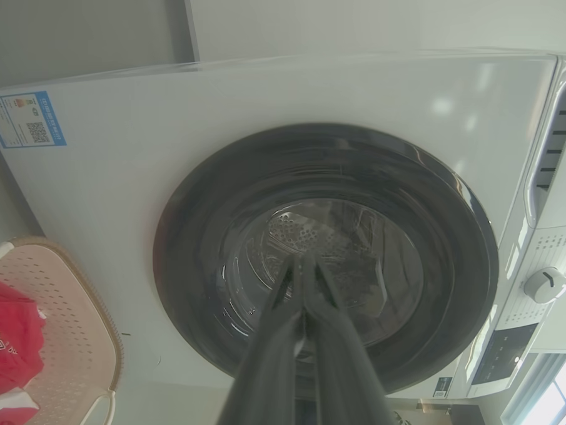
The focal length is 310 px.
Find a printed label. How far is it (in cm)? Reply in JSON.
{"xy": [20, 113], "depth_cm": 36.9}
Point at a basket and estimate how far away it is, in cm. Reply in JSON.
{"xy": [29, 263], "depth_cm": 38.6}
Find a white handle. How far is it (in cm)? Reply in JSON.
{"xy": [109, 395], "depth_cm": 45.8}
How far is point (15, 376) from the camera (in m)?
0.368
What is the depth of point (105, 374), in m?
0.474
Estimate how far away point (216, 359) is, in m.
0.495
